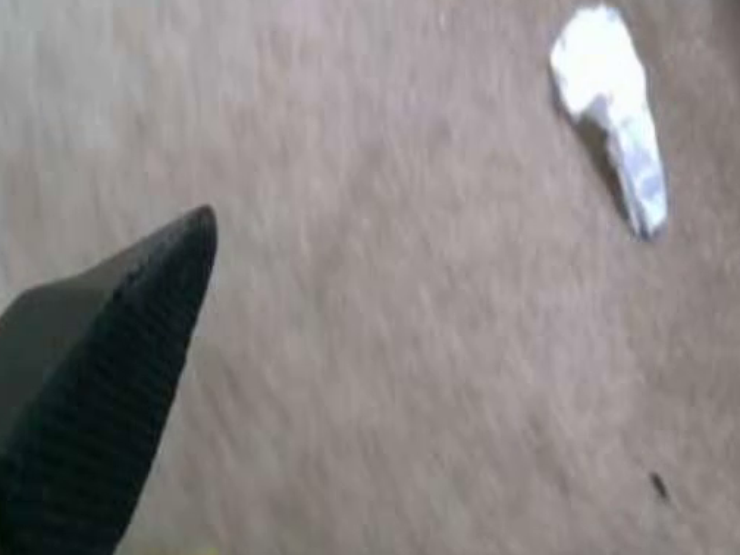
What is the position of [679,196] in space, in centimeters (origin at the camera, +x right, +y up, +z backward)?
(19.6, 3.8, -44.1)

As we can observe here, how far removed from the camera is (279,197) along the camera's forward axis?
257 mm

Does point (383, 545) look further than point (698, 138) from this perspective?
No

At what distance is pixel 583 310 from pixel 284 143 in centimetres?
16.4

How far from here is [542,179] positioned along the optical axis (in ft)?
1.169

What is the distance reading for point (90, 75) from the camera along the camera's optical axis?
0.229 meters

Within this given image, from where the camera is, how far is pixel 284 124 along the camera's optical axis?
0.268m

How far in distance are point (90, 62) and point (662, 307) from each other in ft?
0.988

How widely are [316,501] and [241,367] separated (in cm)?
3.9

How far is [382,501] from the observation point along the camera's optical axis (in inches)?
9.73

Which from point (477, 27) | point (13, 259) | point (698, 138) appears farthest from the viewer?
point (698, 138)

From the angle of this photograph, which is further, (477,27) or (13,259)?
(477,27)

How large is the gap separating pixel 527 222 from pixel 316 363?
13.6 cm

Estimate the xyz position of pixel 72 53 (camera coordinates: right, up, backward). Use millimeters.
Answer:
(-89, 51, -227)

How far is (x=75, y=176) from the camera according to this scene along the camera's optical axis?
0.713 ft

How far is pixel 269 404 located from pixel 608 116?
257 millimetres

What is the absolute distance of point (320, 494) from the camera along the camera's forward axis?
23.4cm

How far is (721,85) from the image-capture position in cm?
53.7

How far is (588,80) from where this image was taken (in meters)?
0.399

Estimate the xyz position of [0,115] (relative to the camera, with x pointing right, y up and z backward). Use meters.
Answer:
(-0.100, 0.034, -0.210)

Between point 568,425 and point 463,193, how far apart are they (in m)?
0.090

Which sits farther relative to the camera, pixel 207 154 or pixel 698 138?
pixel 698 138

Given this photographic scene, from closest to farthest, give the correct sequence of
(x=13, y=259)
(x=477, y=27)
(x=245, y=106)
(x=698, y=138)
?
(x=13, y=259) → (x=245, y=106) → (x=477, y=27) → (x=698, y=138)
